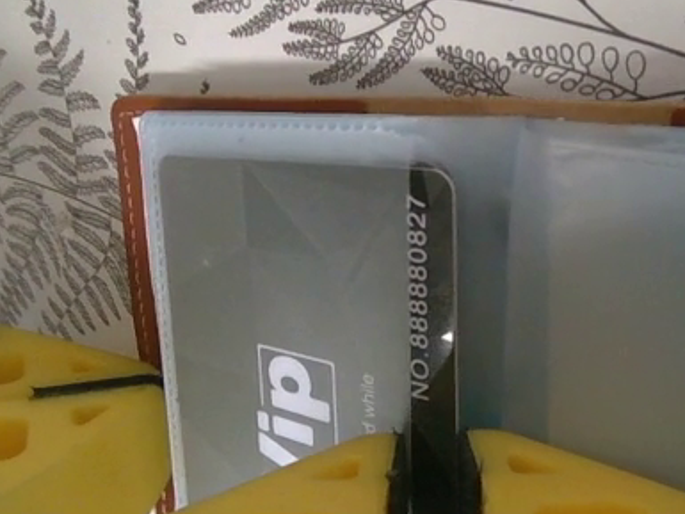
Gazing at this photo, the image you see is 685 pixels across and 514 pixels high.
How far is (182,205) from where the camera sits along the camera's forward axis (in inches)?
4.50

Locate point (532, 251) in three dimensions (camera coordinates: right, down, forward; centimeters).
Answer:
(2.2, -0.1, 7.8)

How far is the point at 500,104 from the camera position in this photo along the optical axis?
8.9cm

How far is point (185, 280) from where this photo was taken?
0.117m

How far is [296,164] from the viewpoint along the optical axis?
0.098 m

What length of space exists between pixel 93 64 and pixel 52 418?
0.068 m

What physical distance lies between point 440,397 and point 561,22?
50 millimetres

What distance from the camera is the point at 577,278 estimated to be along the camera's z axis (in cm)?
7.5

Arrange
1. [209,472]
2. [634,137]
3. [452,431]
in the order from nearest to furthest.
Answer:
[634,137] → [452,431] → [209,472]

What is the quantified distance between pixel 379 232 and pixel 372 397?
2.4 centimetres

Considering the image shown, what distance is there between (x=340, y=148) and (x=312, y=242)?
0.047ft

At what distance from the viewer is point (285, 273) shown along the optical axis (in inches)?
4.06

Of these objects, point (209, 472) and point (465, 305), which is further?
point (209, 472)

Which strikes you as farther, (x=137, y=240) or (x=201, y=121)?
(x=137, y=240)

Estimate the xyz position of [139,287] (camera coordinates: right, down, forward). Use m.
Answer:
(-0.040, 0.006, 0.146)

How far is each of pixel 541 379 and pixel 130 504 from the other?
79 mm

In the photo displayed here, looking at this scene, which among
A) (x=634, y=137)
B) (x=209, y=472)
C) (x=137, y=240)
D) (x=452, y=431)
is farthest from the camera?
(x=137, y=240)

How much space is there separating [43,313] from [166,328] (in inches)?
2.57

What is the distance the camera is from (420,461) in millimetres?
94

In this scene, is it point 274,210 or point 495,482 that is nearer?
point 495,482

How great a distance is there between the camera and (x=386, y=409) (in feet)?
0.317

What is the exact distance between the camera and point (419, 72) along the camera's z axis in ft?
0.317

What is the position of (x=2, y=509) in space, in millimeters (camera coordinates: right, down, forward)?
(-47, 35, 106)
